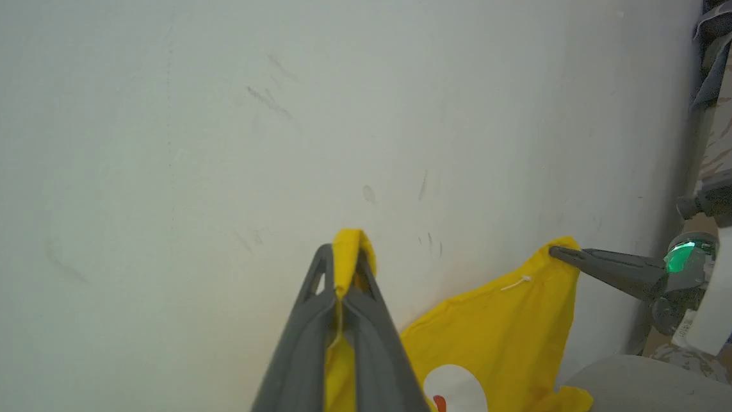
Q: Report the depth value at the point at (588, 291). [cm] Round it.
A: 52 centimetres
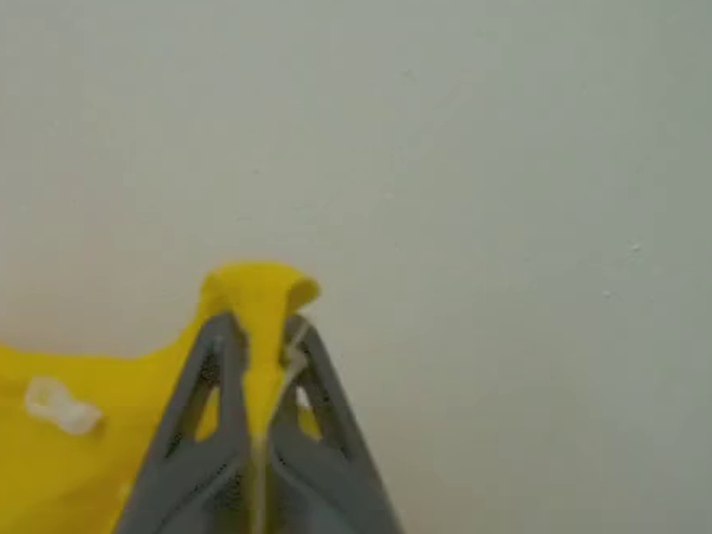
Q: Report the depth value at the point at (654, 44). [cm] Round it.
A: 19 centimetres
